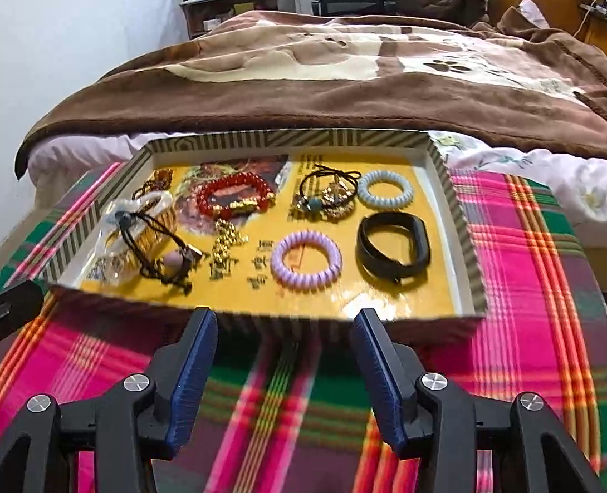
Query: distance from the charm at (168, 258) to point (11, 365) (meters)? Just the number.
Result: 0.174
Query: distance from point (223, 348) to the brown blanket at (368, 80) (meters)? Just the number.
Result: 0.663
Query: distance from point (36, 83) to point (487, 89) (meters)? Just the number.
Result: 1.664
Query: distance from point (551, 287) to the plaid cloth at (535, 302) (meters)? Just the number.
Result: 0.025
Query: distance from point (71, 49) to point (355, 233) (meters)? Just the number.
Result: 1.704
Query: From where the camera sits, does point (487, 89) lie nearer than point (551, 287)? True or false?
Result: false
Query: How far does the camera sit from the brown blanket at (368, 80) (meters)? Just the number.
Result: 0.679
